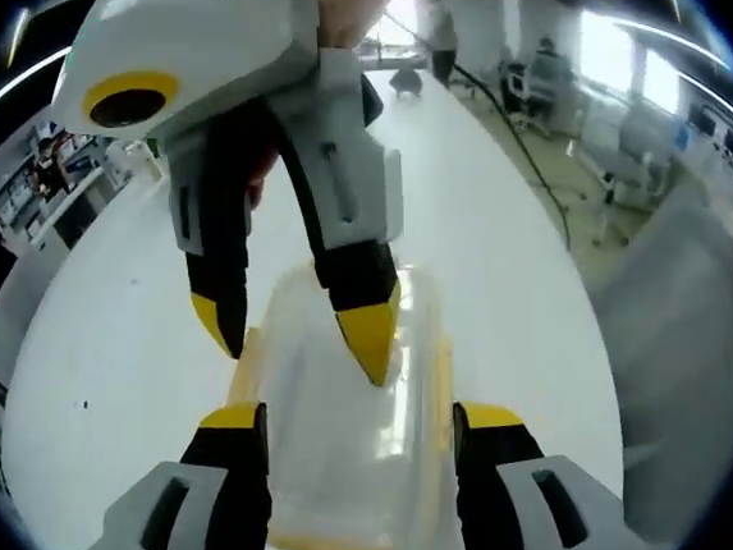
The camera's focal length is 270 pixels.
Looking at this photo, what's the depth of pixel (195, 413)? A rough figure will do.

about 0.18 m

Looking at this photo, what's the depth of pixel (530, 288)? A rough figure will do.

about 0.24 m

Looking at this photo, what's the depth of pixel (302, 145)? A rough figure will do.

about 0.08 m

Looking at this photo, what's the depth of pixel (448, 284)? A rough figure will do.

about 0.25 m

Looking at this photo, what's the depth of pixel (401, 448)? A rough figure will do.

about 0.16 m

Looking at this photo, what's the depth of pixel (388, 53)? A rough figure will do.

about 2.43 m

